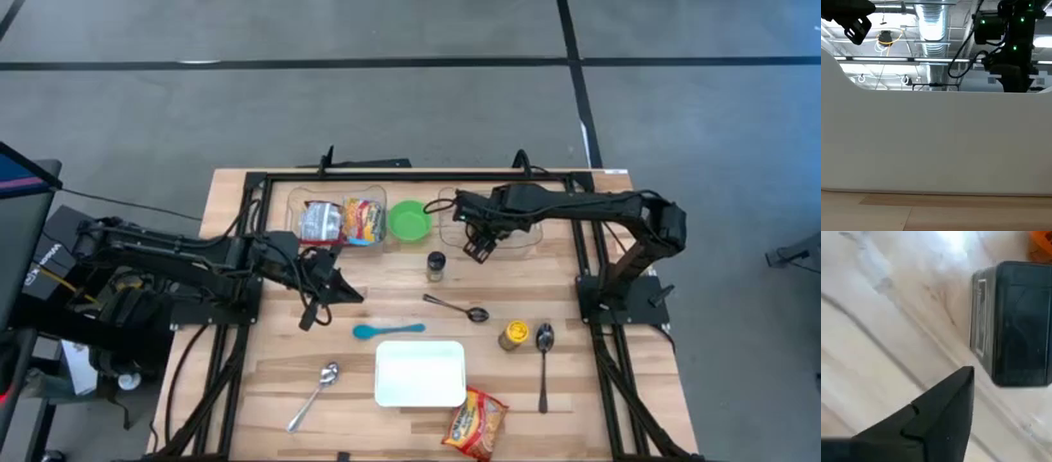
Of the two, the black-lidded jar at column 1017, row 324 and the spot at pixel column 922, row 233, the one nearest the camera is the black-lidded jar at column 1017, row 324.
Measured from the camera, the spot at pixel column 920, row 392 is 22.3 cm away.
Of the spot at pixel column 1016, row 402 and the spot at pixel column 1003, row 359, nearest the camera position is the spot at pixel column 1003, row 359.
